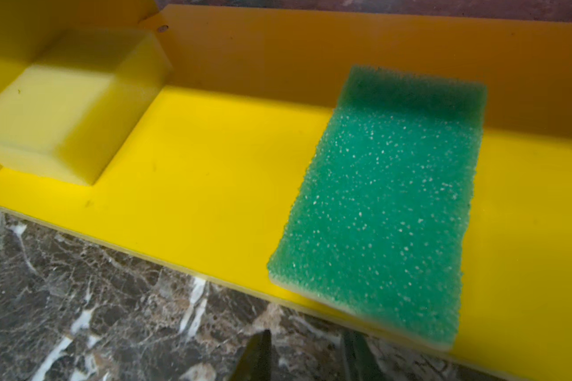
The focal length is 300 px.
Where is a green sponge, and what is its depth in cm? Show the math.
Position in the image: (383, 206)
Endpoints: (313, 158), (469, 222)
Size in the image = sqrt((469 - 313)**2 + (222 - 158)**2) = 169 px
Physical size ~ 6.6 cm
Distance from the camera = focal length * physical size / size in the image = 300 * 6.6 / 169 = 11.7 cm
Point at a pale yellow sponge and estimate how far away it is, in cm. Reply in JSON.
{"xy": [66, 105], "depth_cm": 16.4}
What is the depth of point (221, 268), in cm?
13.6
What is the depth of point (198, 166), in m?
0.168
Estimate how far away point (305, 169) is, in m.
0.157
